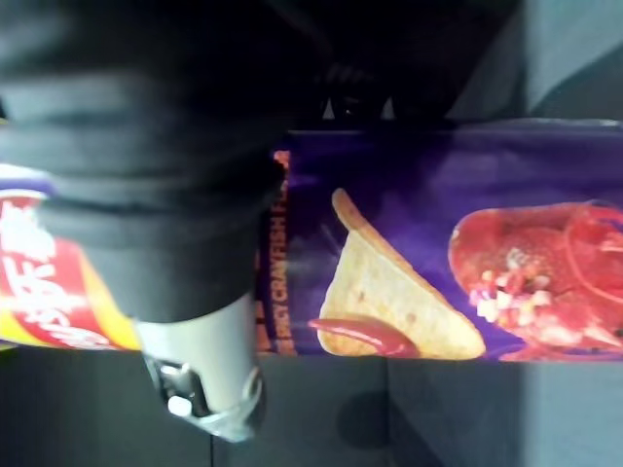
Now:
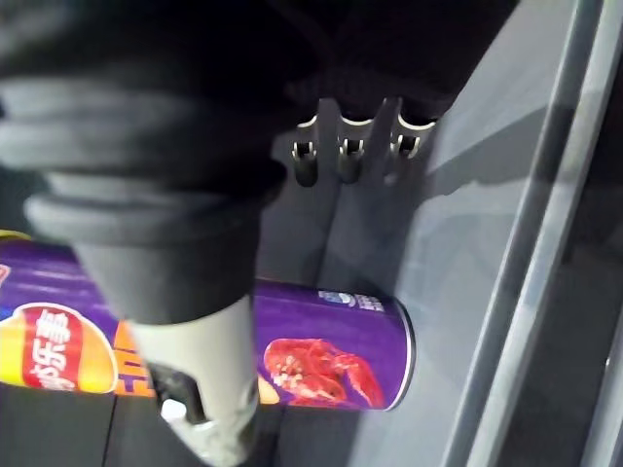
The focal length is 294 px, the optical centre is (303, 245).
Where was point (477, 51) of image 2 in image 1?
on the gripper
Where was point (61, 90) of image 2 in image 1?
on the gripper
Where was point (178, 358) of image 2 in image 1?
on the gripper
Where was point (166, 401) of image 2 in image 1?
on the gripper
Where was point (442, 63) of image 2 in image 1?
on the gripper
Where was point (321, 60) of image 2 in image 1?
on the gripper
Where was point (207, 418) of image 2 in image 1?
on the gripper
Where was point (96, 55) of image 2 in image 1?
on the gripper
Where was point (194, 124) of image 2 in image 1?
on the gripper
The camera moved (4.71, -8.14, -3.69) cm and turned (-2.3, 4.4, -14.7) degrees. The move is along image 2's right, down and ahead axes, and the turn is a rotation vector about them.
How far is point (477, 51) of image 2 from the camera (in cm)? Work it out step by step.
In image 1: it moves with the camera, so can't triangulate
Estimated depth ~ 6.4 cm
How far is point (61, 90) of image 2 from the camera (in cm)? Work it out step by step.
In image 1: it moves with the camera, so can't triangulate
Estimated depth ~ 3.9 cm
